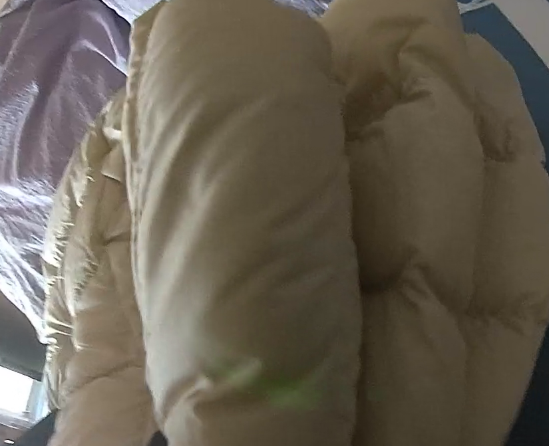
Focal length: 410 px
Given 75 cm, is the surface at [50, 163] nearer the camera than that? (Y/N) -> Y
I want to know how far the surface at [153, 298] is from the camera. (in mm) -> Around 74 mm
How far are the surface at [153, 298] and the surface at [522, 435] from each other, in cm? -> Around 10.9 cm
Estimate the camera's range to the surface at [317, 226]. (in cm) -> Around 6.8 cm
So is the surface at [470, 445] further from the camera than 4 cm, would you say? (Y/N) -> Y
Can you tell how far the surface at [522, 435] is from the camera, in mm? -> Around 92 mm
